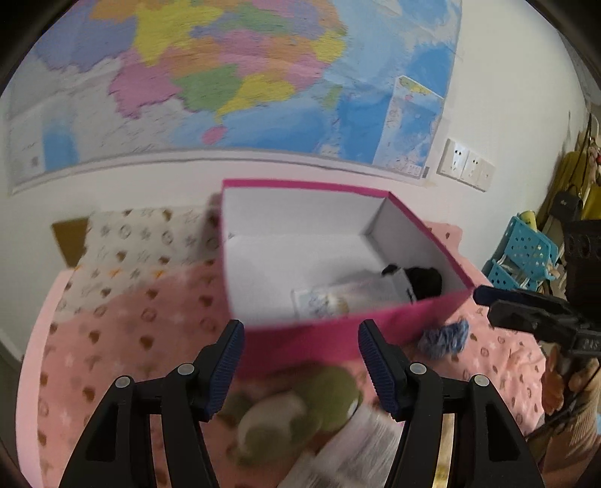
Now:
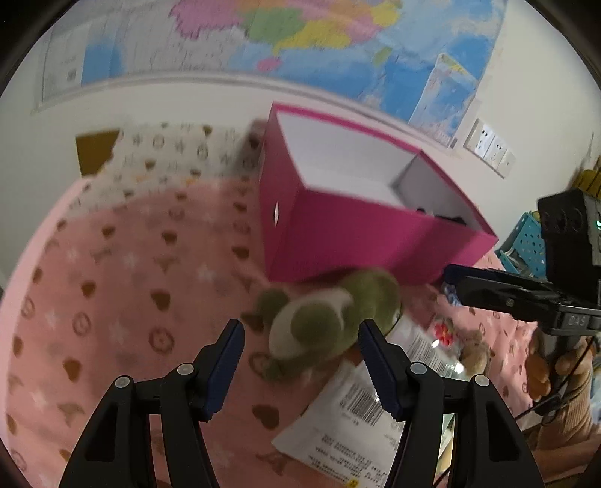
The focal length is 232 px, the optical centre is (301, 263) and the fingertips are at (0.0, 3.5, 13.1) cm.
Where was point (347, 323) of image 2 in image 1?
[297, 432]
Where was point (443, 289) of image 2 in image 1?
[420, 348]
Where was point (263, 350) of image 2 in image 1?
[235, 444]
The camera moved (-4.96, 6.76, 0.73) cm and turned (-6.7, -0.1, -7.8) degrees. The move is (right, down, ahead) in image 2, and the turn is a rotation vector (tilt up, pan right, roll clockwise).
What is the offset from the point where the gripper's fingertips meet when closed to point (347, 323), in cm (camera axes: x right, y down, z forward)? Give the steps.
Same point in image 1: (297, 432)
Lens distortion: too large to triangulate
Depth ≈ 14.5 cm
Right of the camera ≈ 3.0 cm
Down from the camera ≈ 3.9 cm
From the fingertips = (right, down, depth) - fingertips = (3.0, 3.9, 14.5) - (0.0, 3.5, 13.1) = (3.0, 0.4, 1.4) cm
Between the fingers? maybe
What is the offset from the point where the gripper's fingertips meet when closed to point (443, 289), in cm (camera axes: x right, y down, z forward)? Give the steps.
Same point in image 1: (420, 348)
Lens distortion: too large to triangulate
Depth ≈ 27.6 cm
Right of the camera ≈ 19.6 cm
Down from the camera ≈ 3.6 cm
From the fingertips = (right, down, depth) - fingertips = (19.6, 3.6, 27.6) - (0.0, 3.5, 13.1) = (19.6, 0.1, 14.5) cm
Between the fingers? no
